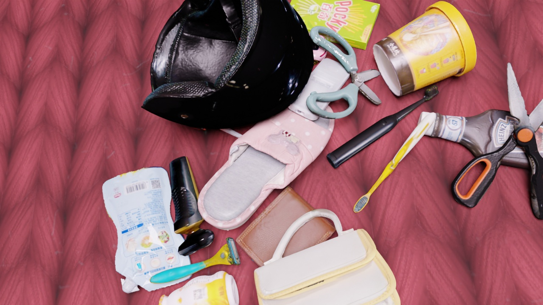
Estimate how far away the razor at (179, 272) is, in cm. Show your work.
Edges: (149, 279), (239, 257)
True size parallel to the image plane ≈ 13.6 cm
Apparent size = √((239 − 149)² + (279 − 257)²) = 93 px
Focal length ≈ 390 px
Distance from the camera = focal length × true size / apparent size = 390 × 13.6 / 93 = 57.0 cm
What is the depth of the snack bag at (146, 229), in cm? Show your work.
Edges: (129, 172), (159, 288)
True size parallel to the image plane ≈ 19.0 cm
Apparent size = √((159 − 129)² + (288 − 172)²) = 120 px
Distance from the camera = focal length × true size / apparent size = 390 × 19.0 / 120 = 61.8 cm
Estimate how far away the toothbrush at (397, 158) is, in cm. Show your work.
Edges: (435, 113), (352, 210)
True size parallel to the image plane ≈ 19.1 cm
Apparent size = √((435 − 352)² + (210 − 113)²) = 128 px
Distance from the camera = focal length × true size / apparent size = 390 × 19.1 / 128 = 58.2 cm
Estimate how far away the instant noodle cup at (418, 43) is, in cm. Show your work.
Edges: (380, 73), (470, 28)
True size parallel to the image plane ≈ 15.6 cm
Apparent size = √((470 − 380)² + (73 − 28)²) = 101 px
Distance from the camera = focal length × true size / apparent size = 390 × 15.6 / 101 = 60.2 cm
